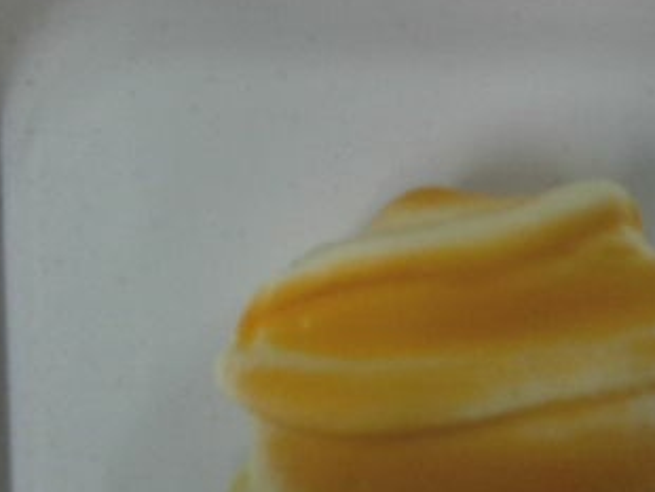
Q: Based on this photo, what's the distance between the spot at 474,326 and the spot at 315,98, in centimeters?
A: In the real scene, the spot at 474,326 and the spot at 315,98 are separated by 4.7 centimeters, point to point.
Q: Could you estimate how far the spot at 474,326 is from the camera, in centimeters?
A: In camera coordinates, the spot at 474,326 has a depth of 11.5 centimeters.
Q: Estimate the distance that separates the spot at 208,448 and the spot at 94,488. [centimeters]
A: Taking depth into account, the spot at 208,448 and the spot at 94,488 are 2.0 centimeters apart.
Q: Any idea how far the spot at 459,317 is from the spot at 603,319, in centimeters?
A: The distance separating the spot at 459,317 and the spot at 603,319 is roughly 1.7 centimeters.
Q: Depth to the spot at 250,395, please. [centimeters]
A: The distance from the camera to the spot at 250,395 is 12.1 centimeters.
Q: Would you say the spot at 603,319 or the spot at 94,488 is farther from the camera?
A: In terms of distance to the camera, between the spot at 603,319 and the spot at 94,488 the larger belongs to the spot at 94,488.
